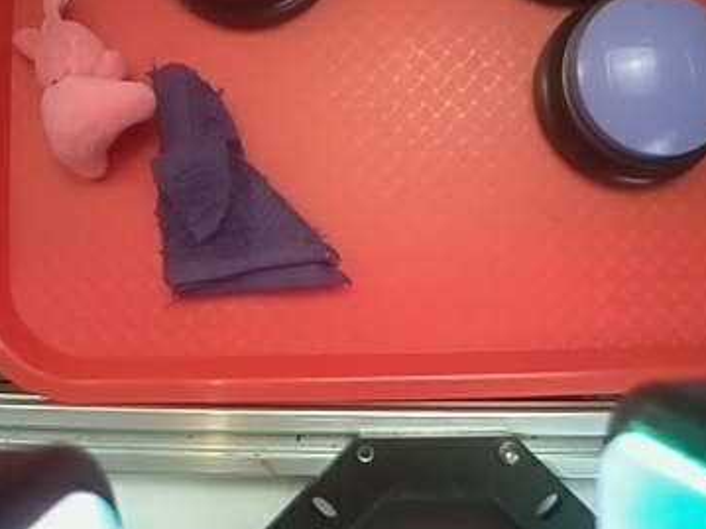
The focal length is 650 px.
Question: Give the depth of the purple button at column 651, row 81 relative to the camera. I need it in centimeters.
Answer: 25.6 centimeters

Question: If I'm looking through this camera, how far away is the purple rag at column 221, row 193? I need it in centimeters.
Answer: 26.8 centimeters

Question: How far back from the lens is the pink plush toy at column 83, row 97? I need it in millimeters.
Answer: 257 millimeters

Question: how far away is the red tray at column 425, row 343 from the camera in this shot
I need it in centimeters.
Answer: 28.9 centimeters

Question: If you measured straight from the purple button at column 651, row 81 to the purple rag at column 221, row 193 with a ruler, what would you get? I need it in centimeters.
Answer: 18.2 centimeters

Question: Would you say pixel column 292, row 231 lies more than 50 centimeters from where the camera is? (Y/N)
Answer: N

